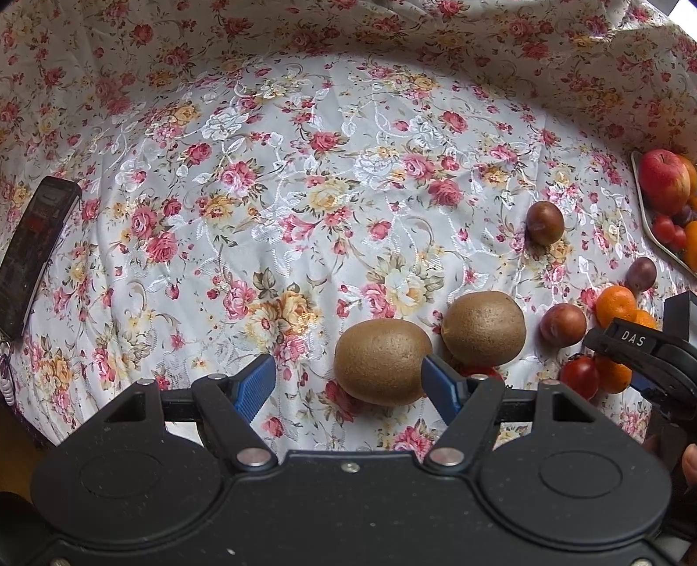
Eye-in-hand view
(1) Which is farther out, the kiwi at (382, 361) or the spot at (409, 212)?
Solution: The spot at (409, 212).
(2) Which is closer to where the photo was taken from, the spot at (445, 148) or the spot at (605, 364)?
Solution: The spot at (605, 364).
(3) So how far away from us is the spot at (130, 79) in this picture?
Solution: 25.1 centimetres.
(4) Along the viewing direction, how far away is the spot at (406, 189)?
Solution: 23.7 centimetres.
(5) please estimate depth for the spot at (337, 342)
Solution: 18.6 centimetres.
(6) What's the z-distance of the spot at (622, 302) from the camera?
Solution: 19.7 centimetres.
